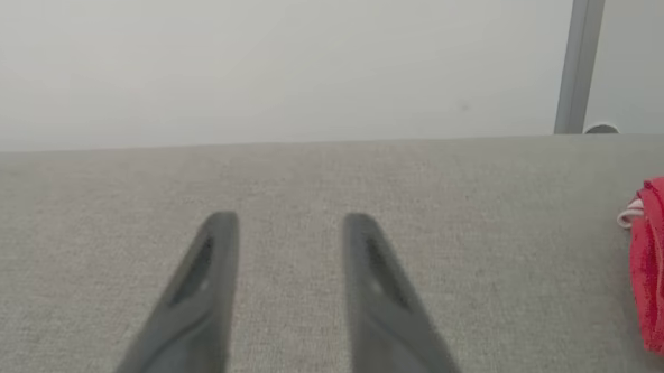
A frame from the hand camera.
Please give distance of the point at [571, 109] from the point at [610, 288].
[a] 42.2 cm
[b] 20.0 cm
a
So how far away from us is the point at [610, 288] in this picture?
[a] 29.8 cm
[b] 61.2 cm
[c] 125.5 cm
a
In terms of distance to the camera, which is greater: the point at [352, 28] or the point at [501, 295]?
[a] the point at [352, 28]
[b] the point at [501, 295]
a
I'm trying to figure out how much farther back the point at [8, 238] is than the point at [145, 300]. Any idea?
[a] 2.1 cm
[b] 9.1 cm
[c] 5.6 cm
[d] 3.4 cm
c
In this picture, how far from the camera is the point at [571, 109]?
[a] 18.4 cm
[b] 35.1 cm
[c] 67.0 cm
c
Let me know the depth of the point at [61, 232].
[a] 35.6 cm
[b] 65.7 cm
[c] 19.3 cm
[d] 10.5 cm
a
